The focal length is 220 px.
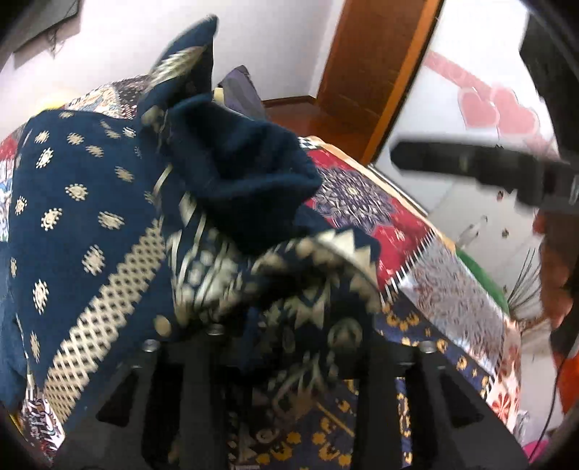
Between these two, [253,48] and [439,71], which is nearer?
[439,71]

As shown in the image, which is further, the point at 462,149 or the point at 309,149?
the point at 309,149

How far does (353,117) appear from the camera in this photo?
1669mm

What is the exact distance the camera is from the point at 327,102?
5.797 feet

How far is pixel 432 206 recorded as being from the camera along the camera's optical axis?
1.019 m

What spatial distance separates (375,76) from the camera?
1.324 meters

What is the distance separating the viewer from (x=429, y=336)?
0.479ft

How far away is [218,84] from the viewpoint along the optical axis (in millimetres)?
1150

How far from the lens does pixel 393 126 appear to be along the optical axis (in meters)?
0.963

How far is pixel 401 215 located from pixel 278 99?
6.004 ft

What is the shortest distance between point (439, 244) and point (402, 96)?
956mm

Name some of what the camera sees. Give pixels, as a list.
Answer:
- navy patterned garment [109, 217]

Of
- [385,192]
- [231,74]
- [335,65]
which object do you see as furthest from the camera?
[335,65]

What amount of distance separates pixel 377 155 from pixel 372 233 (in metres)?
1.081

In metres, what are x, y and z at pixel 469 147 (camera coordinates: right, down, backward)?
(0.077, -0.037, -0.067)

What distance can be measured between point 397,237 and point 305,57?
77.16 inches

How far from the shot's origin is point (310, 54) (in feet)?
4.781

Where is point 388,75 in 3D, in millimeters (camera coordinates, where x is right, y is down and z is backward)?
(742, -1208, -1249)
